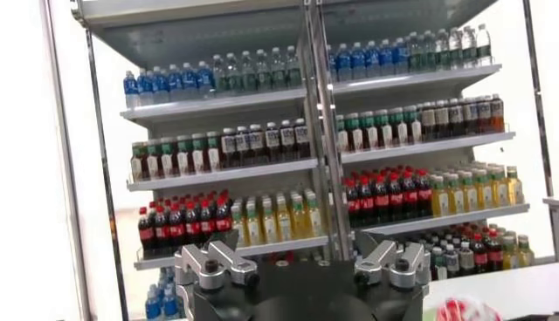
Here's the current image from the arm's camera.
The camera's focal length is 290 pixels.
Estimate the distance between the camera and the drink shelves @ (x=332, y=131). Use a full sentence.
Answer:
Relative to the camera, the drink shelves @ (x=332, y=131) sit at a depth of 1.21 m.
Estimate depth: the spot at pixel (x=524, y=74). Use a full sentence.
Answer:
The spot at pixel (x=524, y=74) is at a depth of 1.97 m.
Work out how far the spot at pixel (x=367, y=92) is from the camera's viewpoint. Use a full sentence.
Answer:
From the lens, the spot at pixel (x=367, y=92) is about 1.58 m away.
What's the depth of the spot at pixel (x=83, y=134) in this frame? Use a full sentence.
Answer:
Looking through the camera, the spot at pixel (x=83, y=134) is about 1.89 m away.
